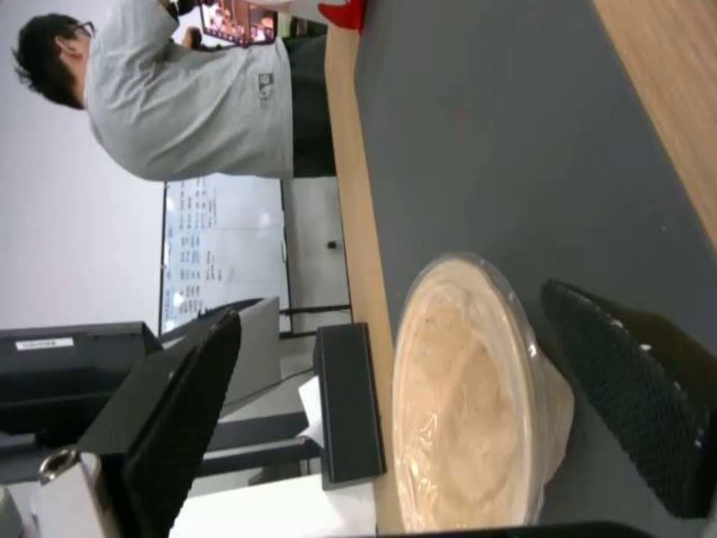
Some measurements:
**Please tell me the depth of pixel (396,113) as seen from the camera.**
About 0.48 m.

**So how far away from us is pixel (98,280) in this picture?**
About 2.56 m.

**What's the distance between pixel (396,113) and pixel (51,39)?**
About 1.16 m.

**What's the z-distance of pixel (51,39) from the camera?**
About 1.05 m.

**How far is pixel (85,261) away from pixel (52,151)?**
About 0.78 m.

**Estimate depth: pixel (28,154).**
About 2.71 m.

**Does pixel (85,261) lie beyond 5.6 m of the camera?**
No.

**Could you work out the distance between pixel (193,290) and pixel (98,280)?**
About 0.65 m.

